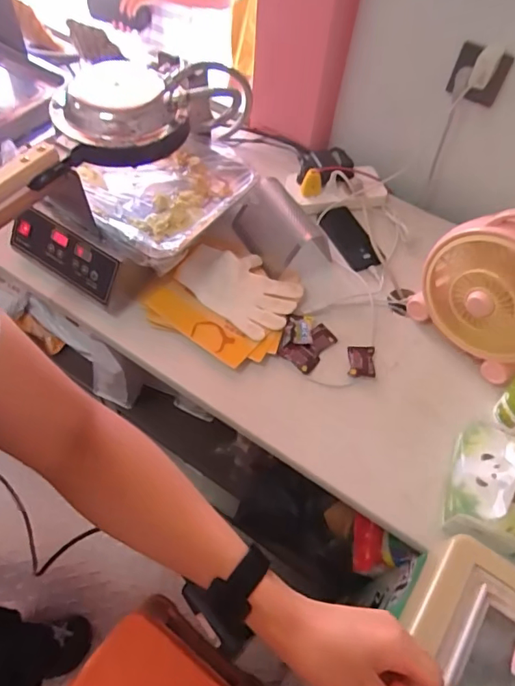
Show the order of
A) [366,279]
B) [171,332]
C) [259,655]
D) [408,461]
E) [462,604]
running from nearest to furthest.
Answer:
[462,604]
[408,461]
[171,332]
[366,279]
[259,655]

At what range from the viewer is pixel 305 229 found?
826 millimetres

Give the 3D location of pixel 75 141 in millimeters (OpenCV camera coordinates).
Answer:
(-245, -271, 651)

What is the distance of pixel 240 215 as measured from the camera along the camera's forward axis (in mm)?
888

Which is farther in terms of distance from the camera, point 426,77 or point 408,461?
point 426,77

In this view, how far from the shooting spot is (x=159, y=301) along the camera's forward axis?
2.553 feet

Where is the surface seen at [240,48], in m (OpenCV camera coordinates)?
(-0.063, -1.119, 1.845)

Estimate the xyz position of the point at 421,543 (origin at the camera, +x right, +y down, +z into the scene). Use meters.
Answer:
(0.208, 0.255, 0.628)

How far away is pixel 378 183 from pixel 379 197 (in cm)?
2.5

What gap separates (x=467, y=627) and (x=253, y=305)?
50.6 centimetres

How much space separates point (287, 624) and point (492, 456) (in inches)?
15.44

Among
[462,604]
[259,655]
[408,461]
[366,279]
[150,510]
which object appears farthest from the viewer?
[259,655]

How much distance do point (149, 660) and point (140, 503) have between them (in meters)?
0.622

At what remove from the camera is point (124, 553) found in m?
1.314

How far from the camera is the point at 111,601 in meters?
1.254

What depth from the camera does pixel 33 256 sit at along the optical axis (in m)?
0.797

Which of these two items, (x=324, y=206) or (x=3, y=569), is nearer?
(x=324, y=206)

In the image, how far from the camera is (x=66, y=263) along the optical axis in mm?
760

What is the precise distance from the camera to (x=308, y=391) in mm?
744

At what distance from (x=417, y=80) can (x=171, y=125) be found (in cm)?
78.1

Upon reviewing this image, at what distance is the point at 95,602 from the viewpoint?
1.245 meters

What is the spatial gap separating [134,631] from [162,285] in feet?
1.958

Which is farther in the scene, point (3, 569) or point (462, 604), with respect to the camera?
point (3, 569)
